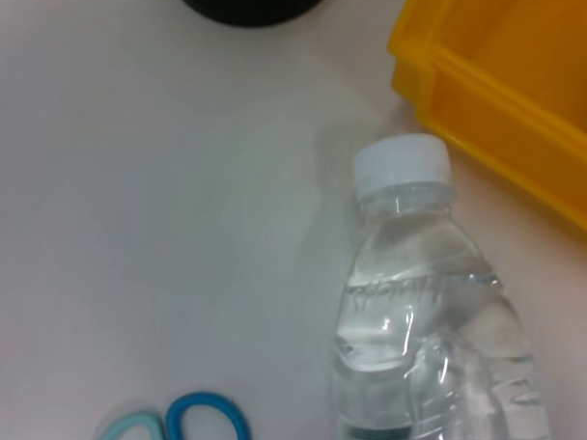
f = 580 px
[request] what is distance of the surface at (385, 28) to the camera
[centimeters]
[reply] 24.6
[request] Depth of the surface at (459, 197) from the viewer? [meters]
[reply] 0.224
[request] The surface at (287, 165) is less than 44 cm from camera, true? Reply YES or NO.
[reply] YES.
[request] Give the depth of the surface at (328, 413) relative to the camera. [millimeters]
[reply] 205
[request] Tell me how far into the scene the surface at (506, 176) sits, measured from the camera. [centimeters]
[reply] 19.8
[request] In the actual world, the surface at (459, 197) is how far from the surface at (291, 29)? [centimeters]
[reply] 9.9
